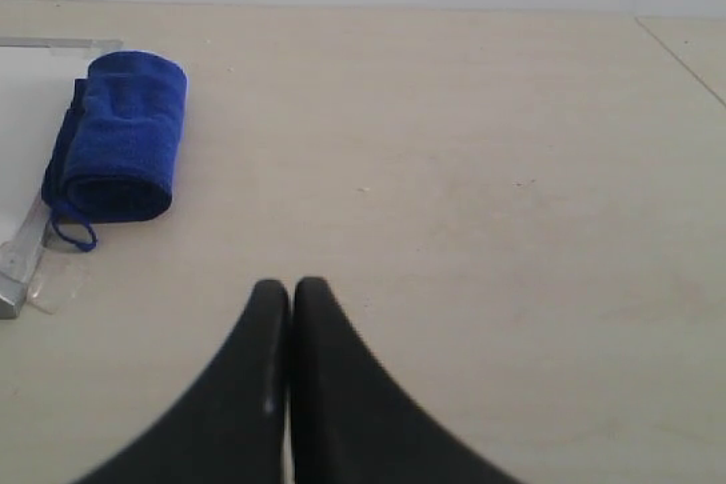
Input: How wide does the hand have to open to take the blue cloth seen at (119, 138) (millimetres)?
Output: 81 millimetres
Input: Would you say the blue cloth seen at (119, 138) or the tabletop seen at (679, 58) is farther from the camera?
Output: the tabletop
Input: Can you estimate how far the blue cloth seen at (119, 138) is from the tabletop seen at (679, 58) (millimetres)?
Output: 506 millimetres
